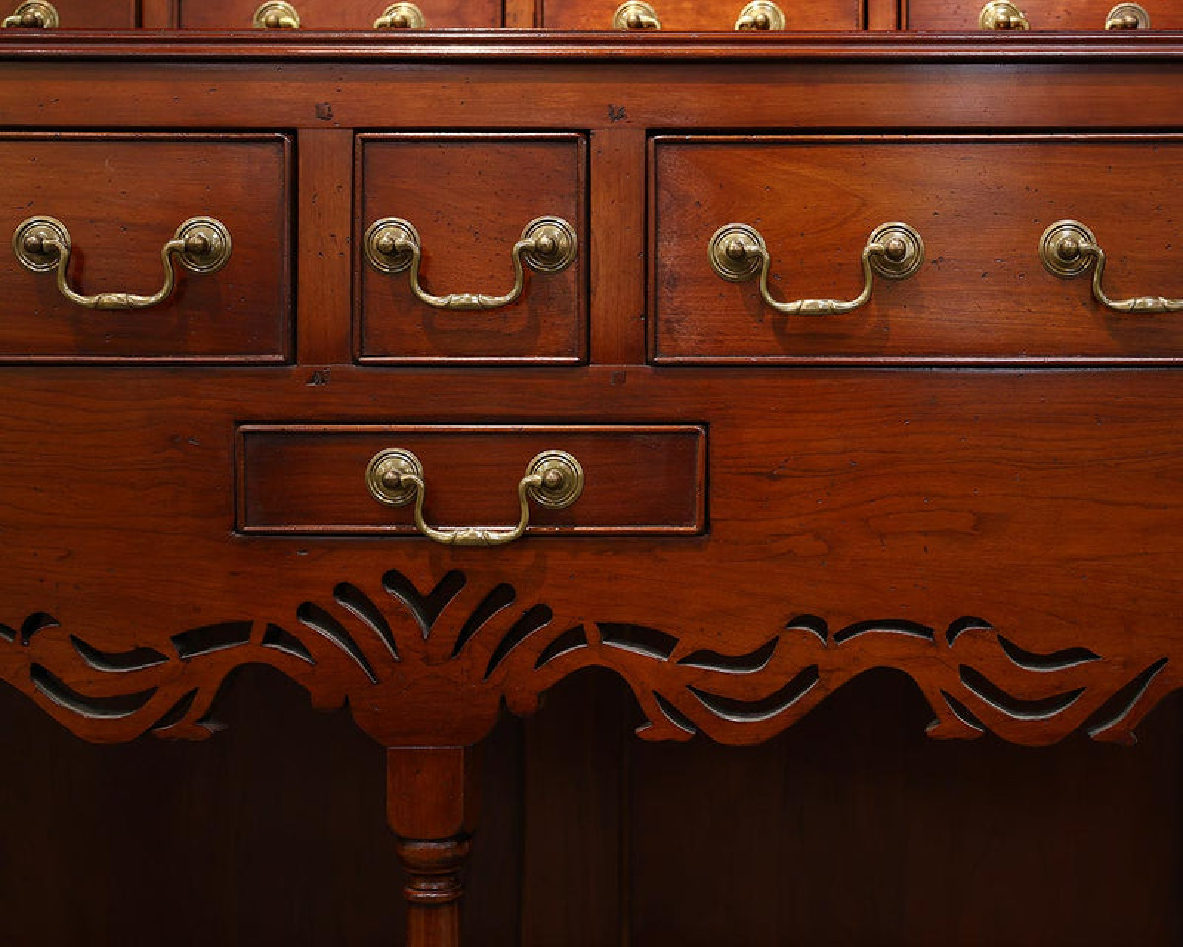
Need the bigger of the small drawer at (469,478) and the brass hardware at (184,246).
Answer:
The small drawer.
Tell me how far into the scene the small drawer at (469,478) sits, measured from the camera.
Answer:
~33.0 inches.
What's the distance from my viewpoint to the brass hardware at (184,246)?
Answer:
~32.2 inches.
